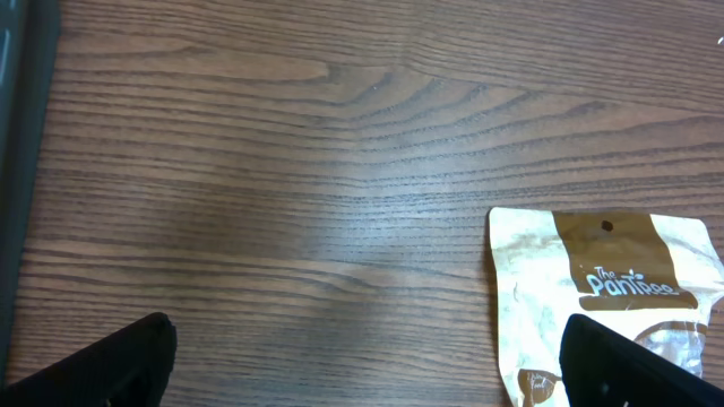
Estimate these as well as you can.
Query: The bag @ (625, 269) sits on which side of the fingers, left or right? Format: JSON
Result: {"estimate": "right"}
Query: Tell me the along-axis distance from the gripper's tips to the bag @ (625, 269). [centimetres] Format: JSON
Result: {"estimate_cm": 11.5}
